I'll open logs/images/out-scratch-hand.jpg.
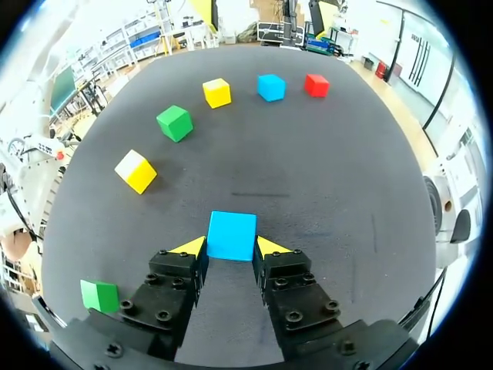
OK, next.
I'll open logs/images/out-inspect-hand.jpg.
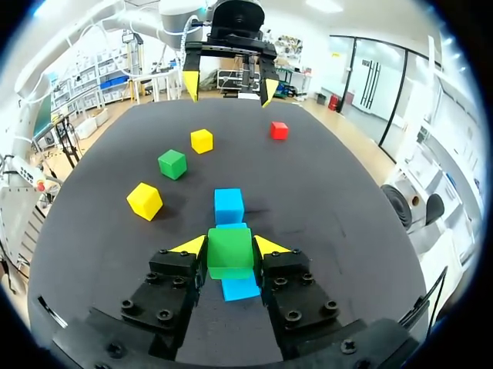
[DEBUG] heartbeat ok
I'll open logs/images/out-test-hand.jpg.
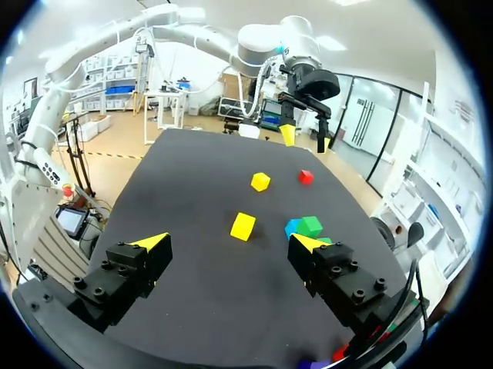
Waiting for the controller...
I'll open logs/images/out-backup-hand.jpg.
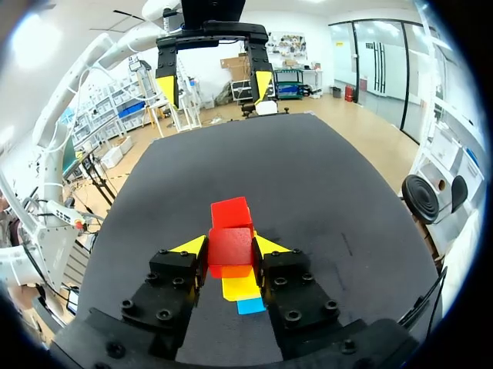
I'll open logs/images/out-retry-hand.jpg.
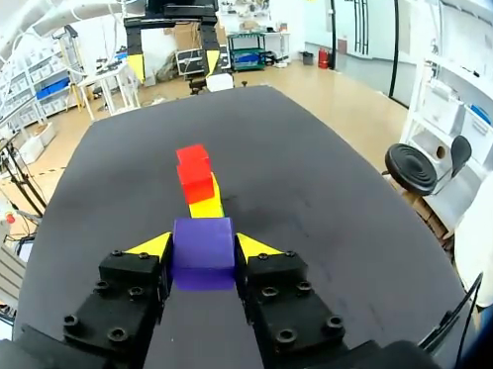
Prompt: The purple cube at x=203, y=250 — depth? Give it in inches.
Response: 3.5

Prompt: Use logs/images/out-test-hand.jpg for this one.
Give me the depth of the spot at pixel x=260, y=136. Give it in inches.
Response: 134.0

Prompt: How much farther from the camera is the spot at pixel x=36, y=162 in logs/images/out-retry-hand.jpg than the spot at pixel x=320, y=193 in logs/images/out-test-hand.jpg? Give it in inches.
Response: 50.2

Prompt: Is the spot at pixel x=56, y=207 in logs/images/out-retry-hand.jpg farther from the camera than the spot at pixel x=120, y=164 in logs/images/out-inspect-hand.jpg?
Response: Yes.

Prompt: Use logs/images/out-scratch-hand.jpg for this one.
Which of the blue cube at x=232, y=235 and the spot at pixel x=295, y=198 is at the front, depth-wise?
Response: blue cube at x=232, y=235

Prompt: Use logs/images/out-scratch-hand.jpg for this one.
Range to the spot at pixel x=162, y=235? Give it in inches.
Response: 5.3

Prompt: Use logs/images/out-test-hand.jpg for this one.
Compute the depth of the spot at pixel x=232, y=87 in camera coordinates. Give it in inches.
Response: 139.6

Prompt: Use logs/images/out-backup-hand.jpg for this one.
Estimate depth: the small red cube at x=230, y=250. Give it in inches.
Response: 3.8

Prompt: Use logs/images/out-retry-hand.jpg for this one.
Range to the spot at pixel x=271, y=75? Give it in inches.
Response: 134.6

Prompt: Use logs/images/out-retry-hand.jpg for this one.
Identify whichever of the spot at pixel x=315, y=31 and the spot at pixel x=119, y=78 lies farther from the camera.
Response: spot at pixel x=315, y=31

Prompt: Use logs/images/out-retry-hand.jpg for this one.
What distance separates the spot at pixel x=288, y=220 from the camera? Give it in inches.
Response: 11.7

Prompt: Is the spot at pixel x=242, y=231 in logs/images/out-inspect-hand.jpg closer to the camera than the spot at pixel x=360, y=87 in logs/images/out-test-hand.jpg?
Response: Yes.

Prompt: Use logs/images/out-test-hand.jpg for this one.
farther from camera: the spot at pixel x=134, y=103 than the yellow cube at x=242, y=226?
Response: Yes.

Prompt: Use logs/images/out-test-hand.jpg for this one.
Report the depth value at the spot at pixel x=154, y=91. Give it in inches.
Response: 72.4

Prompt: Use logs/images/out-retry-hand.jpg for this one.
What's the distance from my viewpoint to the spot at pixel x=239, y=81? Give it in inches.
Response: 124.2

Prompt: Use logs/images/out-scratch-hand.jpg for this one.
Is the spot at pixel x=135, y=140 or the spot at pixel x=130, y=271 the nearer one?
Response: spot at pixel x=130, y=271

